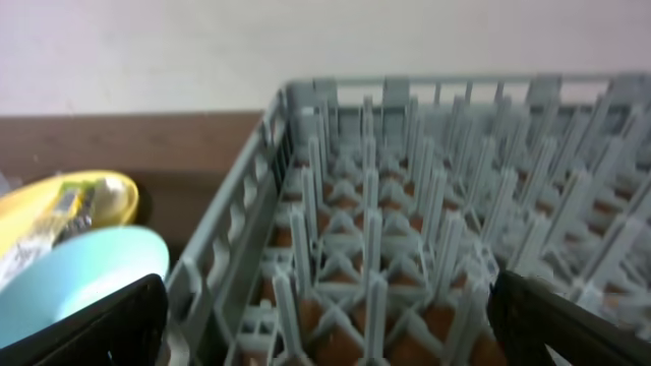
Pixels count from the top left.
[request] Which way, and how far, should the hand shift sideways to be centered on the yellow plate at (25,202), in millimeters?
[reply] left 348 mm
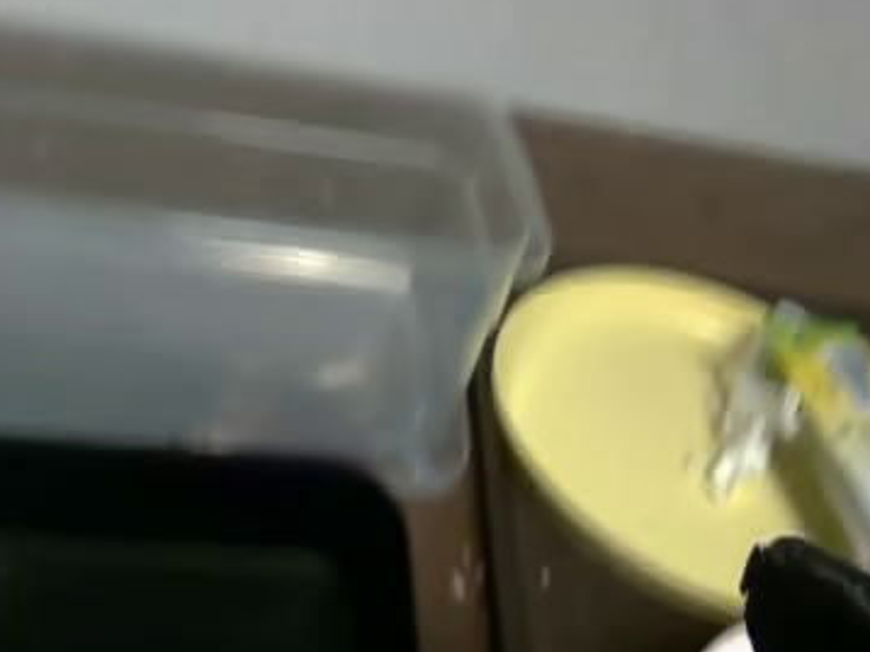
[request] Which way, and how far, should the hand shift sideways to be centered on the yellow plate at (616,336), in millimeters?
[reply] right 110 mm
